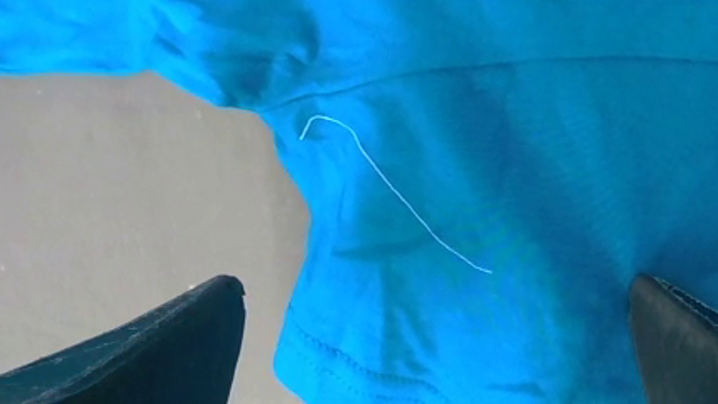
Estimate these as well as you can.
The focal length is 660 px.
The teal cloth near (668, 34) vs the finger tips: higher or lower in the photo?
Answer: higher
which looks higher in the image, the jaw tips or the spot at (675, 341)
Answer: the jaw tips
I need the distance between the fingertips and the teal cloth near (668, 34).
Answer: 7.2 cm
